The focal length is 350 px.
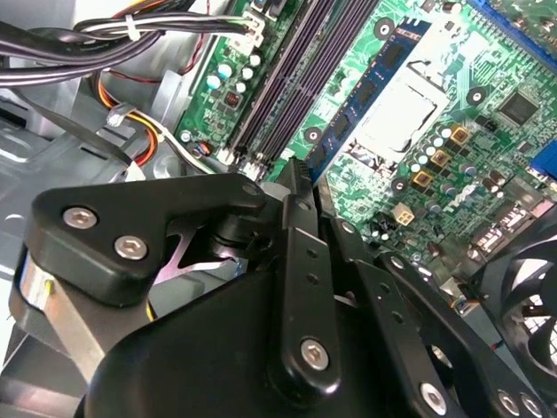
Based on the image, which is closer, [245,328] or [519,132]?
[245,328]

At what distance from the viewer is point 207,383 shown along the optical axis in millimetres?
59

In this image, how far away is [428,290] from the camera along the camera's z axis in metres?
0.115

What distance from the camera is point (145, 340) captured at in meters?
0.061

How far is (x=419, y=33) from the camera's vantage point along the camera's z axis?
0.131m

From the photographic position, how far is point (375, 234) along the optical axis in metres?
0.272

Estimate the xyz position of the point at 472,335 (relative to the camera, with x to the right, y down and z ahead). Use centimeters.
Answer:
(5.6, 3.6, 10.1)

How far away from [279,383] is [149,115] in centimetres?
21.0

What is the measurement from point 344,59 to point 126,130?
13.8 centimetres

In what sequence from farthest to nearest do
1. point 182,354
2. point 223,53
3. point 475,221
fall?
1. point 475,221
2. point 223,53
3. point 182,354

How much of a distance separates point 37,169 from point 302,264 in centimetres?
13.1

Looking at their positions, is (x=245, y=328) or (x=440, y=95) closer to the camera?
(x=245, y=328)

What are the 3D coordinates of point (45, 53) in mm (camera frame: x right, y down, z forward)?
(-94, -62, 139)

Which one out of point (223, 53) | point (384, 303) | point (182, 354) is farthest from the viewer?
point (223, 53)

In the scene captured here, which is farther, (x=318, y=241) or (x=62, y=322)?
(x=318, y=241)

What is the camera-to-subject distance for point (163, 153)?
0.824 feet

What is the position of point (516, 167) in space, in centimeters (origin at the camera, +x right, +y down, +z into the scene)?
(16.9, -3.0, 24.7)

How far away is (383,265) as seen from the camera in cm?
12.0

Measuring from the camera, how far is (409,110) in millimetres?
221

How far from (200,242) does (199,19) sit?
0.107 meters

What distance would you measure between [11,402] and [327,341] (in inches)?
6.81

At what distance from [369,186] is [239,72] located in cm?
12.0

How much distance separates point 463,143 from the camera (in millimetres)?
236
